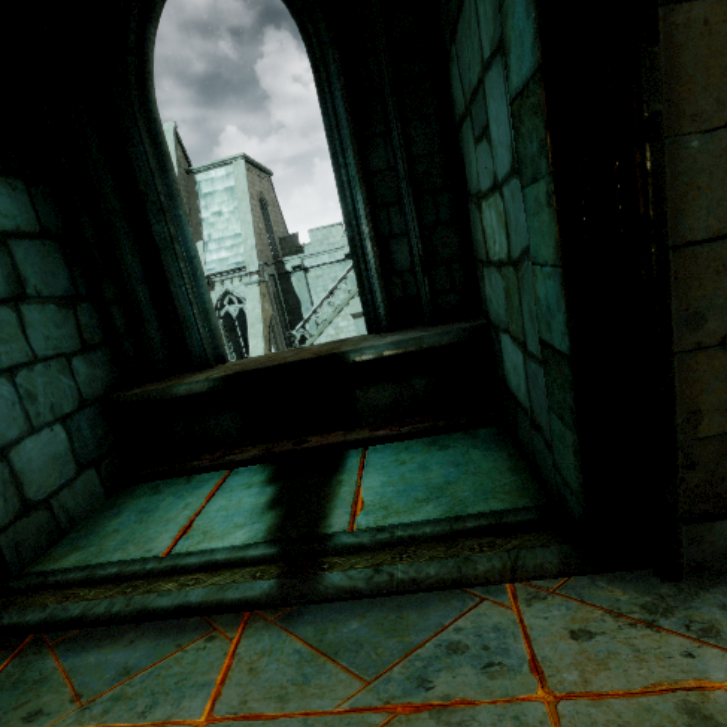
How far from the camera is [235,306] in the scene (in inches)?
1081

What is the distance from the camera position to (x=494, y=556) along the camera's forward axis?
2.03m

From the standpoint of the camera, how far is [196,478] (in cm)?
361

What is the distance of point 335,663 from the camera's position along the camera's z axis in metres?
1.66

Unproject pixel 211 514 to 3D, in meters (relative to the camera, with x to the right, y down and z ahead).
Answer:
(-0.98, 0.97, 2.95)

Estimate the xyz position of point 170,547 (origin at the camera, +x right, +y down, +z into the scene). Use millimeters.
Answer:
(-1127, 1073, 2667)

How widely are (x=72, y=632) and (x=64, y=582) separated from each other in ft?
1.50

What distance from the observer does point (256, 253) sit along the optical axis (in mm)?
26441

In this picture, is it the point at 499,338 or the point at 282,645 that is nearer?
the point at 282,645

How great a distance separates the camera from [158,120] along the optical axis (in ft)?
12.7

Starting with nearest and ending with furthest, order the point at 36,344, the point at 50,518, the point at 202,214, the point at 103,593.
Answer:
1. the point at 103,593
2. the point at 50,518
3. the point at 36,344
4. the point at 202,214

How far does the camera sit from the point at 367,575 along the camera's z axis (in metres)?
2.05

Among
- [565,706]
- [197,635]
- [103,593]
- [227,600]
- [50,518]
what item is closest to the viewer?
[565,706]

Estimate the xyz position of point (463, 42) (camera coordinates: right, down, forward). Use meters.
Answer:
(0.51, -1.66, 2.62)

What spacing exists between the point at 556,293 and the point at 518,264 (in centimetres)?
44

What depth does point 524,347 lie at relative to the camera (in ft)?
7.92

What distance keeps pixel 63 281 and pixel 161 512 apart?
1.94 metres

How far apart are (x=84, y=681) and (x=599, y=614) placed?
199cm

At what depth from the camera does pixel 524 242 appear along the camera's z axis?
210 centimetres

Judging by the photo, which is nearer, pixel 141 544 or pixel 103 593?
pixel 103 593

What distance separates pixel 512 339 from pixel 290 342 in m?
28.0

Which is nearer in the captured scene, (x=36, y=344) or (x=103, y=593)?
(x=103, y=593)

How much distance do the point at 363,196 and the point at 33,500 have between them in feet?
10.1
